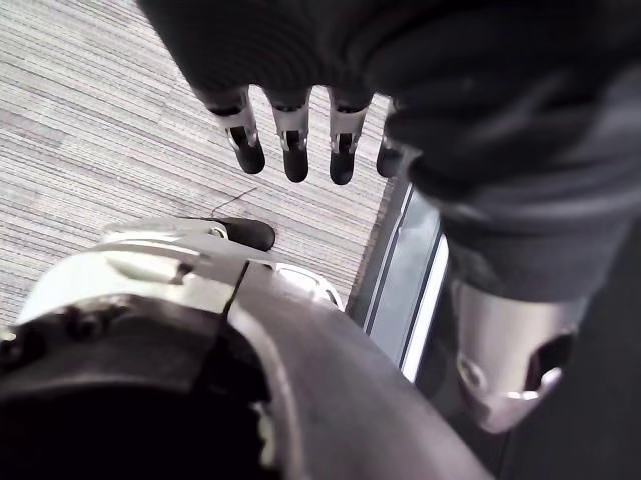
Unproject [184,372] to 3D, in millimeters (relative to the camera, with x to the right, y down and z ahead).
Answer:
(-40, 34, 85)

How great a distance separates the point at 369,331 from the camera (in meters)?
0.481

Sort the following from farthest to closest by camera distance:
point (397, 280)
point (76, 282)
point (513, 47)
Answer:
point (397, 280) > point (76, 282) > point (513, 47)

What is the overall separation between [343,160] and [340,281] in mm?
444

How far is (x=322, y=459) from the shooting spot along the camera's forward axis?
0.219ft

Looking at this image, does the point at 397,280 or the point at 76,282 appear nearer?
the point at 76,282

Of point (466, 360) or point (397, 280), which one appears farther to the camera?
point (397, 280)

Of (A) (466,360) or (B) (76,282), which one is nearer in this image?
(A) (466,360)

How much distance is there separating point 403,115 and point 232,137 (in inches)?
4.06

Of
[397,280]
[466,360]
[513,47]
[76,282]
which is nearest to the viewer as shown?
[513,47]

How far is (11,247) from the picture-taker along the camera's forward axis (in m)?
0.465

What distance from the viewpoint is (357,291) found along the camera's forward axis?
60.9 centimetres

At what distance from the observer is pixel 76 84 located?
49.3 cm

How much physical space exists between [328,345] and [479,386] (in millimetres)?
46

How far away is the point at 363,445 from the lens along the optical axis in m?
0.071

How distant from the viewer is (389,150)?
153 millimetres

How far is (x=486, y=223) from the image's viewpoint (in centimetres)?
6.1

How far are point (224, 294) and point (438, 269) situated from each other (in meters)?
0.453

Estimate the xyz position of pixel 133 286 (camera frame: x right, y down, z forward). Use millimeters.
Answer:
(-76, 15, 119)

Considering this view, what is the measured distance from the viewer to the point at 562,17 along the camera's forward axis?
42 millimetres

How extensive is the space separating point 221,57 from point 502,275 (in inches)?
3.43

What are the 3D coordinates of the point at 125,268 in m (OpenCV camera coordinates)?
(-0.087, 0.008, 0.130)

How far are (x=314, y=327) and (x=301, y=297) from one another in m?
0.024
